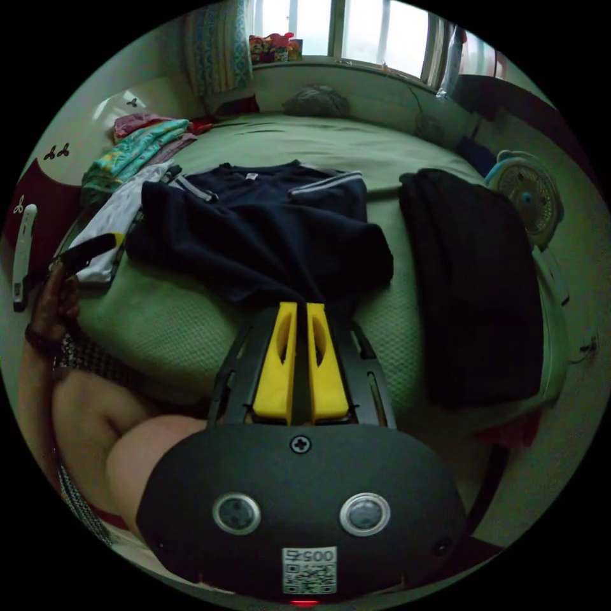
| the spot at pixel (x=407, y=420) distance from lens | 159 mm |
| closer to viewer the spot at pixel (x=398, y=268) vs the spot at pixel (x=249, y=180) | the spot at pixel (x=398, y=268) |
| depth gap the spot at pixel (x=408, y=200) vs the spot at pixel (x=424, y=400) | 57 mm |
| direct distance the spot at pixel (x=407, y=420)–the spot at pixel (x=424, y=400) | 29 mm |
| depth at the spot at pixel (x=410, y=395) | 164 mm |
| estimated depth of the spot at pixel (x=416, y=373) | 171 mm |
